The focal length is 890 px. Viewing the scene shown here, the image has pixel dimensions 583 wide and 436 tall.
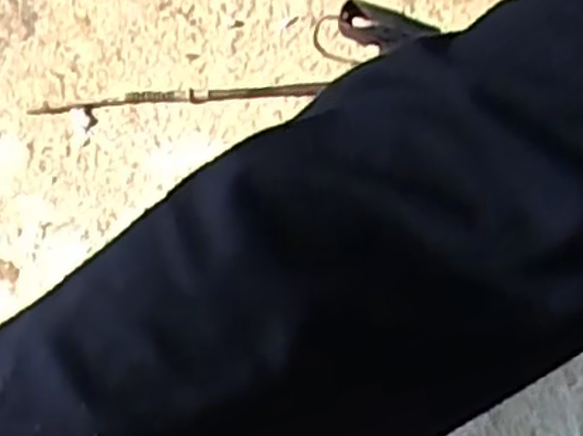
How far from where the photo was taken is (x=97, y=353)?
8.31 inches

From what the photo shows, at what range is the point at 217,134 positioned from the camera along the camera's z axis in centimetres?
67.4

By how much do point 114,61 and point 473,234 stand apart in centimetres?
53.9

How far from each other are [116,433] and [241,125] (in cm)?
49.7

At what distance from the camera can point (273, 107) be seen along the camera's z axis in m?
0.694

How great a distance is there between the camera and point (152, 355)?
0.693ft

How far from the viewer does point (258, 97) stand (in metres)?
0.696

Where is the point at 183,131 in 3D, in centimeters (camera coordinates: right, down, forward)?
(-8.3, -6.7, 68.0)

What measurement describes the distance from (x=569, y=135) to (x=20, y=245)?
48.4cm

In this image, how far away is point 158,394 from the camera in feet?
0.692

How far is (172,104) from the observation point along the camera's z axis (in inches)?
26.92

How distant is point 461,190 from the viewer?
22.3 cm

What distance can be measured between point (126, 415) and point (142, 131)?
487 mm

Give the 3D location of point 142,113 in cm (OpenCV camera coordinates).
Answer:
(-11.5, -8.1, 68.1)

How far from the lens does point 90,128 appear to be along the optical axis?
0.675 metres

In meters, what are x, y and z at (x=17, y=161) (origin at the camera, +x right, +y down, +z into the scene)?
(-0.204, -0.042, 0.653)

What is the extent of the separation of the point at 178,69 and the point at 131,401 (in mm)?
521

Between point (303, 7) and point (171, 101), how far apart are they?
0.152m
